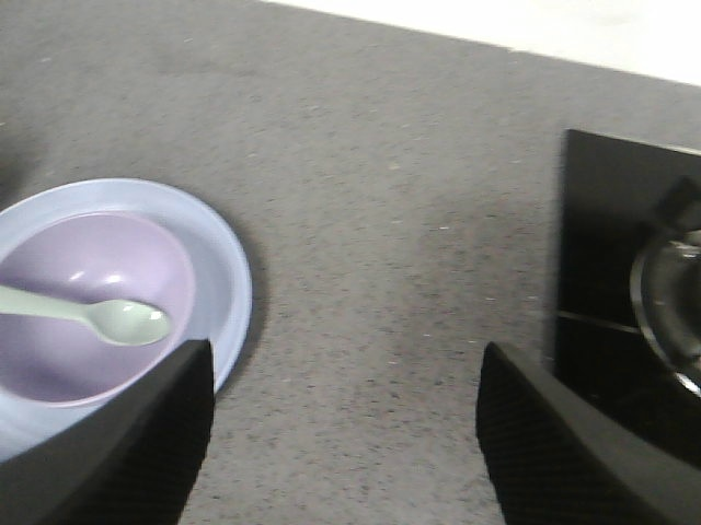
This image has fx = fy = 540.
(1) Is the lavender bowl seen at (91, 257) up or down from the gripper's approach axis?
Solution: down
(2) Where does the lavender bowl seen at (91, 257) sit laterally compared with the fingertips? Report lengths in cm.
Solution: 18.6 to the left
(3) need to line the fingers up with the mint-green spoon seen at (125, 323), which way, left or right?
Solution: left
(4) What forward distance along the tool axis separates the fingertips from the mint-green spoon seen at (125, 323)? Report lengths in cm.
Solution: 23.3
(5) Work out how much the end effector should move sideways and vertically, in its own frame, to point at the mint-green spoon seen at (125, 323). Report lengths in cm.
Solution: 15.3 to the left, then 11.6 down
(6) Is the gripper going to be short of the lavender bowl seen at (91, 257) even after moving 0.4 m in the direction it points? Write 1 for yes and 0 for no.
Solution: 0
